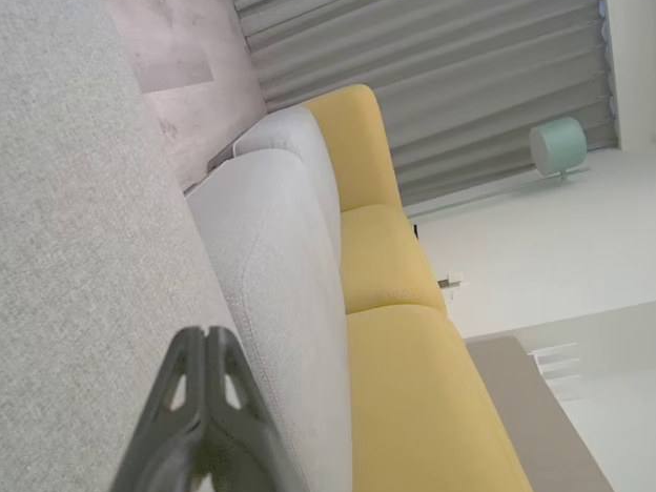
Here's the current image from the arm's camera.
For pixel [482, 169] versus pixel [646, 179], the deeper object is pixel [482, 169].
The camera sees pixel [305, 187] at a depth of 1.41 m.
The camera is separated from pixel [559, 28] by 3.54 m.
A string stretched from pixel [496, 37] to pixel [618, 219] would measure 1.44 m.
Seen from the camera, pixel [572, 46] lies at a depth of 3.57 m.
